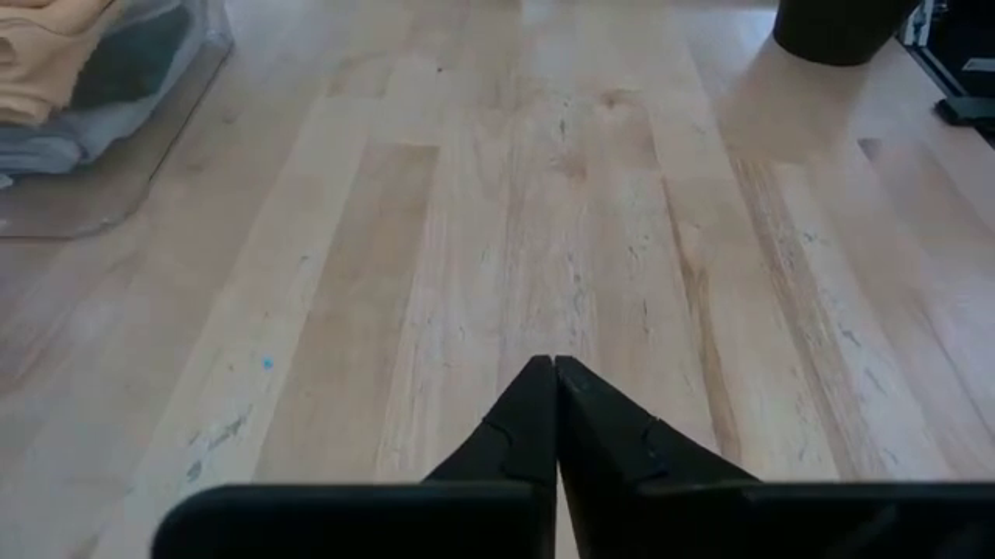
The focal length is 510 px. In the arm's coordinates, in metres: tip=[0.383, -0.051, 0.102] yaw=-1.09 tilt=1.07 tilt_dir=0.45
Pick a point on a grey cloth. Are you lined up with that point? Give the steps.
Grey cloth: at (56, 146)
Spot straight below the gripper: (515, 518)
Gap right in the image ~ -0.253 m
Gap up in the image ~ 0.181 m
Image right, in the arm's axes = (cos(yaw), sin(yaw)) = (cos(-1.09), sin(-1.09)) = (0.462, -0.887)
Image up, in the arm's axes = (-sin(yaw), cos(yaw)) = (0.887, 0.462)
Move = gap right * image right + gap up * image up = -0.253 * (0.462, -0.887) + 0.181 * (0.887, 0.462) = (0.044, 0.308) m
New position = tip + move = (0.383, -0.051) + (0.044, 0.308) = (0.427, 0.257) m
Length of the move = sqrt(0.044**2 + 0.308**2) = 0.311 m
Lined up (within 0.02 m)? 0.311 >= 0.02, so no
